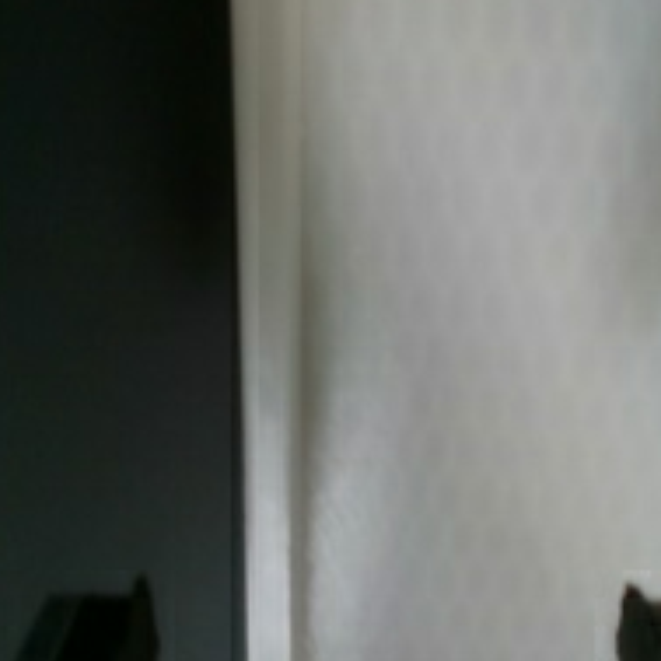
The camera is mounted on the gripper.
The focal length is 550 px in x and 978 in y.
Estimate how far from the lens the spot at column 344, row 50 is. Reply in plain English.
Answer:
9.3 centimeters, roughly.
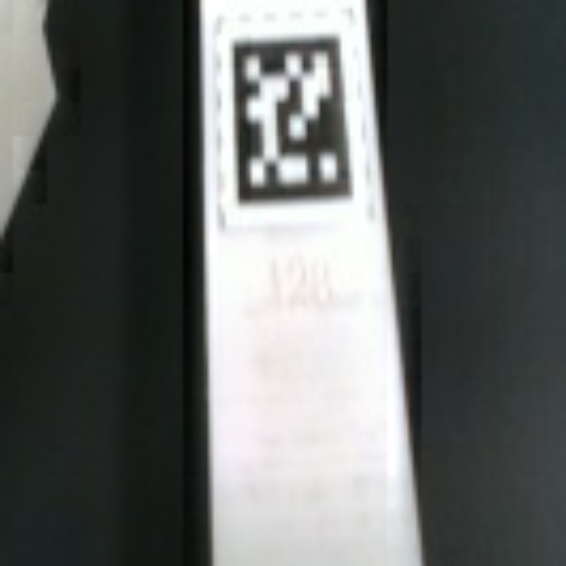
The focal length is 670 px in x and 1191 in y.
Estimate how far from the lens the spot at column 14, row 372 is. Reply in plain English.
Answer:
13.2 centimeters, roughly.
